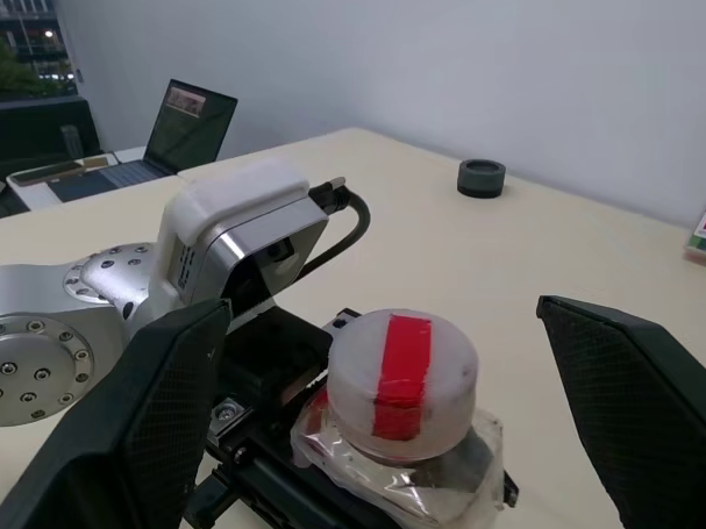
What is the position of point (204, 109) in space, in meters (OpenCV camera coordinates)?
(-0.341, -0.355, 1.042)

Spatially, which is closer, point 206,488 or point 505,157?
point 206,488

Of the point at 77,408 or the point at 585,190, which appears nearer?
the point at 77,408

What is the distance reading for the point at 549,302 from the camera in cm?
10.2

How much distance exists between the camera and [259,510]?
6.44 inches

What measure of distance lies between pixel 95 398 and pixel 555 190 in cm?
69.3

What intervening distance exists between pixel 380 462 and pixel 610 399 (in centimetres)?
7.0

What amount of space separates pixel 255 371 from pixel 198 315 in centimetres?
7.9

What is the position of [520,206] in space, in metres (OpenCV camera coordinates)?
(0.223, -0.077, 0.615)

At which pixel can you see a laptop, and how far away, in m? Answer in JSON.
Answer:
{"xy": [189, 118], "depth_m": 1.076}

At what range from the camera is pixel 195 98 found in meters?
1.068

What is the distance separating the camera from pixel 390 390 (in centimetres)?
11.3

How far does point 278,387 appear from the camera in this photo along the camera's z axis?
0.516 feet

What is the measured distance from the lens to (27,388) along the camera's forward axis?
191 millimetres

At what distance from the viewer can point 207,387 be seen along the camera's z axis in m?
0.084

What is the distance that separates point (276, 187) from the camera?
0.457 ft

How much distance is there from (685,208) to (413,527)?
608 millimetres

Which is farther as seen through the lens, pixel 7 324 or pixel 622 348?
pixel 7 324
